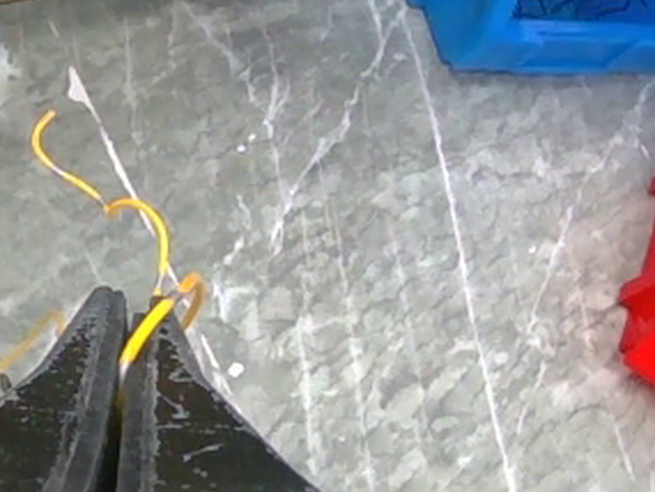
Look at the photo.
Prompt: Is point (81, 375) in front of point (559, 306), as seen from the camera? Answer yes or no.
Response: yes

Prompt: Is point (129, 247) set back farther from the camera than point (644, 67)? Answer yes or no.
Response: no

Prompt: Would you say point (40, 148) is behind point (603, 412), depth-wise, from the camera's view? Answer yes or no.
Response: no

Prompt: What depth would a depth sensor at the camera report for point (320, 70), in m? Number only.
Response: 0.572

